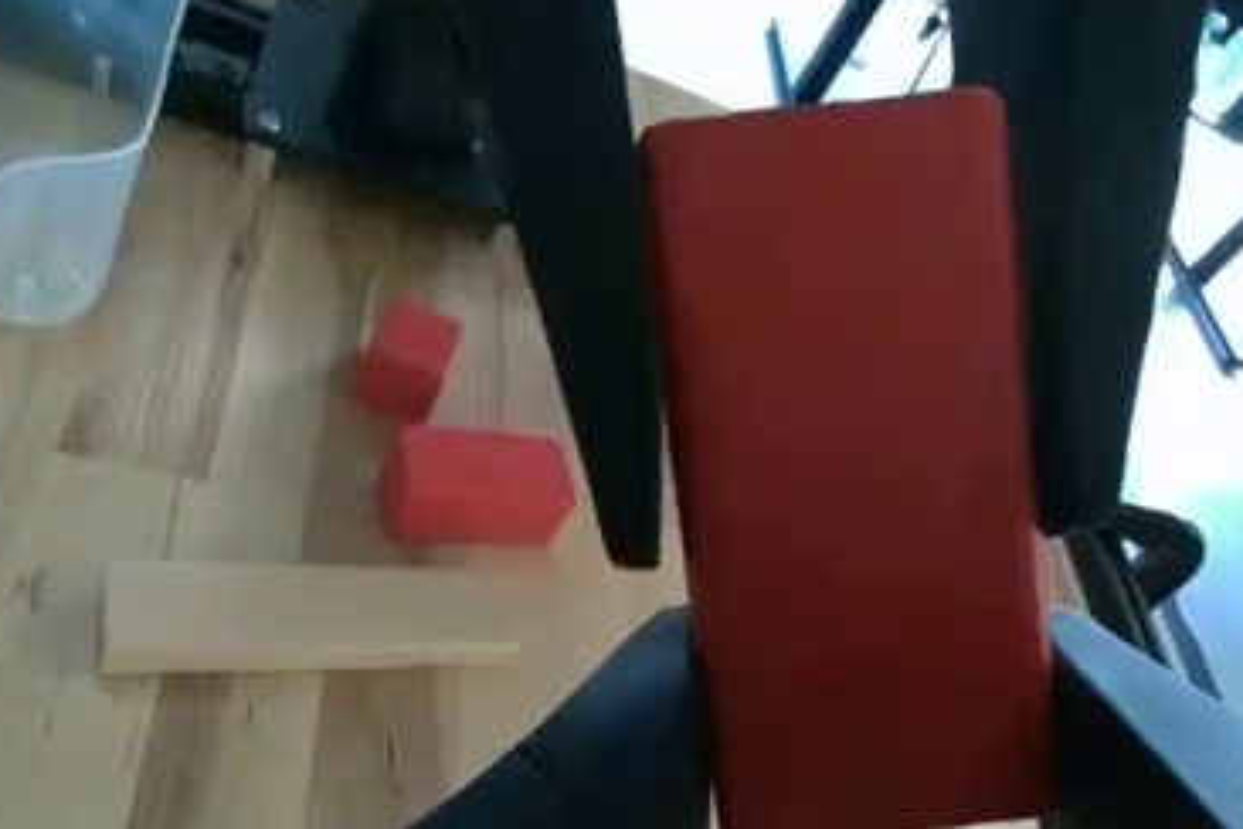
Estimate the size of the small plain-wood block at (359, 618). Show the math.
Real size ≈ 13.0 cm
Opposite edges: (103, 618), (528, 618)
Apparent size = 528 − 103 = 425 px
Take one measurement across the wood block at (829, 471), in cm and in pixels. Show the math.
Real size ≈ 2.8 cm
Opposite edges: (677, 484), (1026, 455)
Apparent size = √((1026 − 677)² + (484 − 455)²) = 350 px
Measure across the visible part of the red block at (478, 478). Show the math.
Real size ≈ 3.9 cm
Opposite edges: (477, 541), (480, 432)
Apparent size = √((480 − 477)² + (541 − 432)²) = 109 px
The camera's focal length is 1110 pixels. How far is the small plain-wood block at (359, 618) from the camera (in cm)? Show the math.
Depth = focal length × real size / apparent size = 1110 × 13.0 / 425 = 34.0 cm
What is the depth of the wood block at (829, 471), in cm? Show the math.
Depth = focal length × real size / apparent size = 1110 × 2.8 / 350 = 8.9 cm
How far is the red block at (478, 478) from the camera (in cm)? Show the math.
Depth = focal length × real size / apparent size = 1110 × 3.9 / 109 = 39.7 cm
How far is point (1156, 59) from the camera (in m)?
0.092
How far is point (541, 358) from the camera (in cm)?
47.8
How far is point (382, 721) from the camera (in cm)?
34.2
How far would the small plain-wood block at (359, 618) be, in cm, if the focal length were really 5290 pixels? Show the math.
Depth = focal length × real size / apparent size = 5290 × 13.0 / 425 = 161.8 cm
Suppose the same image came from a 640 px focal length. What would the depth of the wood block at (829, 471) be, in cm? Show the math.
Depth = focal length × real size / apparent size = 640 × 2.8 / 350 = 5.1 cm
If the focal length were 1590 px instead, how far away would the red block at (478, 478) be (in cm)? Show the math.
Depth = focal length × real size / apparent size = 1590 × 3.9 / 109 = 56.9 cm
